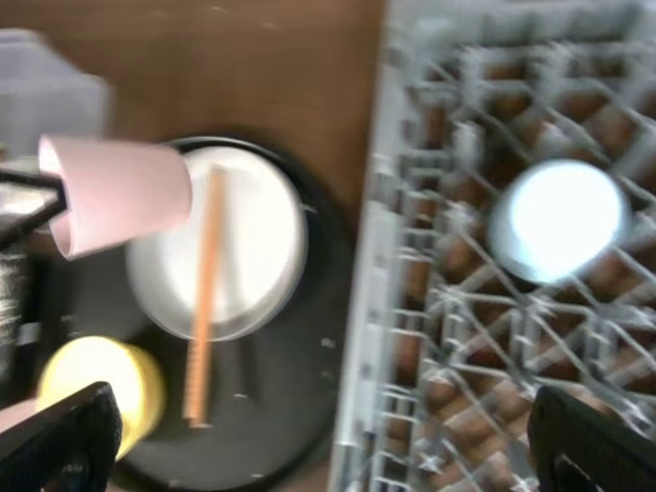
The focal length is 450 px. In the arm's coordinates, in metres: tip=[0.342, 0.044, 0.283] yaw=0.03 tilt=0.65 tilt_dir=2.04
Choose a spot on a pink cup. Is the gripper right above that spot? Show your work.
Pink cup: pixel (125, 178)
Where the gripper would land: (426, 339)
Offset right in the picture ≈ -0.212 m
Offset up in the picture ≈ 0.122 m
Picture right, in the arm's axes = (cos(yaw), sin(yaw)) = (cos(0.03), sin(0.03)) = (1.000, 0.030)
Picture up, in the arm's axes = (-sin(yaw), cos(yaw)) = (-0.030, 1.000)
Move = offset right · picture right + offset up · picture up = -0.212 · (1.000, 0.030) + 0.122 · (-0.030, 1.000) = (-0.216, 0.116) m
Goal = tip + move = (0.342, 0.044) + (-0.216, 0.116) = (0.126, 0.160) m
Length of the move = √((-0.216)² + 0.116²) = 0.245 m
Lined up (within 0.02 m)? 0.245 ≥ 0.02, so no
